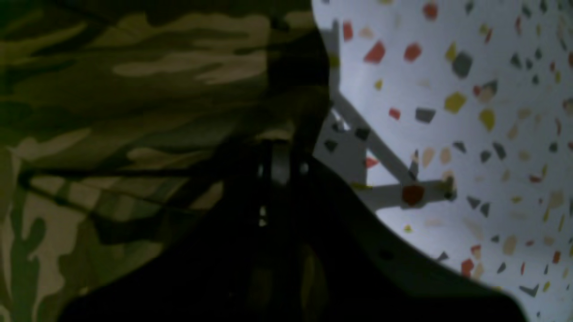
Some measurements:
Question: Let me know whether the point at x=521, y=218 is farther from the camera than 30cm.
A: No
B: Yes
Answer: A

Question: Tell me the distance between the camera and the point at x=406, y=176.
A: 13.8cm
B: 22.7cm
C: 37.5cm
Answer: A

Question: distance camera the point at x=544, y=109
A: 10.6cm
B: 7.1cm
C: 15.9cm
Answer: C

